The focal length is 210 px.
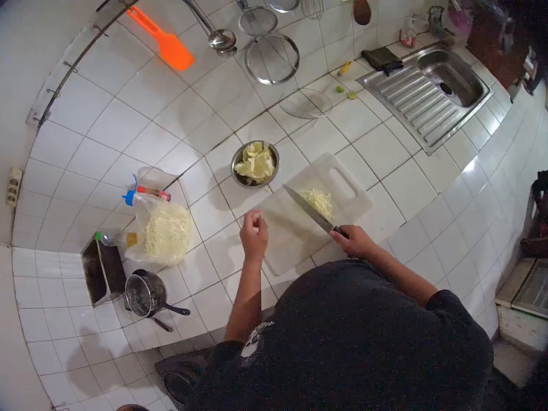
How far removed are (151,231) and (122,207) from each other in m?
0.18

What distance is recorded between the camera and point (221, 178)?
2.522 feet

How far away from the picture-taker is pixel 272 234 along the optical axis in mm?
632

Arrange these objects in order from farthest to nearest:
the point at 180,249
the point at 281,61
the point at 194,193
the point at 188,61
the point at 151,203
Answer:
the point at 194,193 → the point at 180,249 → the point at 151,203 → the point at 281,61 → the point at 188,61

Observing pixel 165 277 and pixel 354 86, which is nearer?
pixel 354 86

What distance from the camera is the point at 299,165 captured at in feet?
2.24

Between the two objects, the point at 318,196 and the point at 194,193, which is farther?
the point at 194,193

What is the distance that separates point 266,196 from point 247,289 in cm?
30.6

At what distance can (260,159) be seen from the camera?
66.3 centimetres

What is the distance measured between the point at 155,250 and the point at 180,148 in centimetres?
39.2

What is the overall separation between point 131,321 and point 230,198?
0.85 m

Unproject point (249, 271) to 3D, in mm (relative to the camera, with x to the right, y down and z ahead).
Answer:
(-64, 177, 542)

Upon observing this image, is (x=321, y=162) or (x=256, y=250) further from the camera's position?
(x=321, y=162)

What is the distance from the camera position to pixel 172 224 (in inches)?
26.78

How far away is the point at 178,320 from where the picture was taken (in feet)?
2.28

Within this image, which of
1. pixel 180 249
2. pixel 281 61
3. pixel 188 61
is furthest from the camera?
pixel 180 249

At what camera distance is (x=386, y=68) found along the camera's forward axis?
65.6 cm

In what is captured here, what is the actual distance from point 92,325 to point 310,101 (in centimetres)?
151.8

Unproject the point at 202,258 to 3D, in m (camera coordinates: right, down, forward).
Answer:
(-0.260, 0.192, 0.719)

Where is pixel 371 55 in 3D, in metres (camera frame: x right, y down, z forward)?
(0.439, -0.640, 0.663)

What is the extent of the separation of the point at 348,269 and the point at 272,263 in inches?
10.25

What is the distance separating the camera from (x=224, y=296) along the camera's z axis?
2.210ft

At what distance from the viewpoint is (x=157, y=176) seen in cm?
75.0
